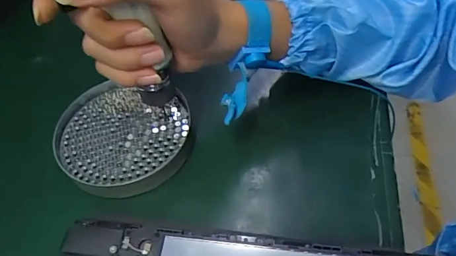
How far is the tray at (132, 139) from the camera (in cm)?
32.7
